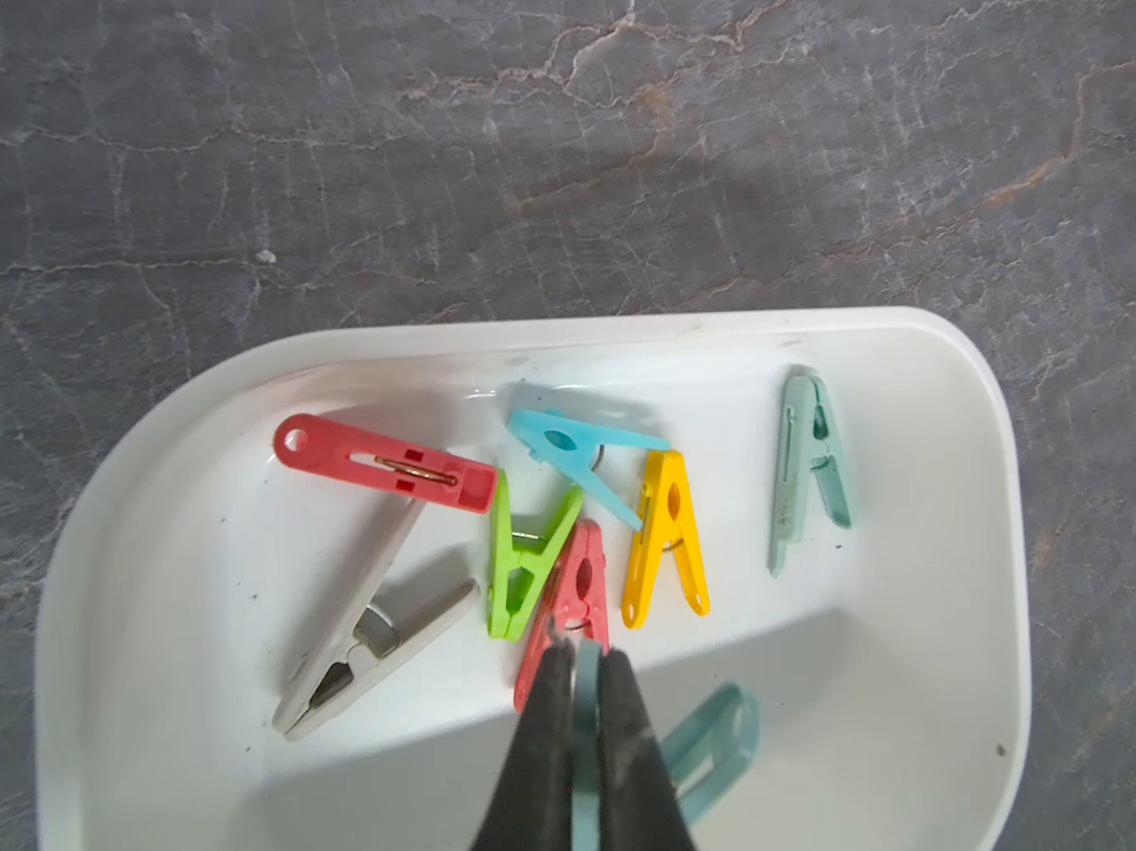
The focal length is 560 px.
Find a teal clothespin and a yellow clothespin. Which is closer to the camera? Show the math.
Teal clothespin: at (811, 452), depth ≈ 21.1 cm
Yellow clothespin: at (666, 532), depth ≈ 18.7 cm
Depths: 18.7 < 21.1
Answer: yellow clothespin
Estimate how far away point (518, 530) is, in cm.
17.8
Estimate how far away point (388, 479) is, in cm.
14.3
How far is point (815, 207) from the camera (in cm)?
23.4
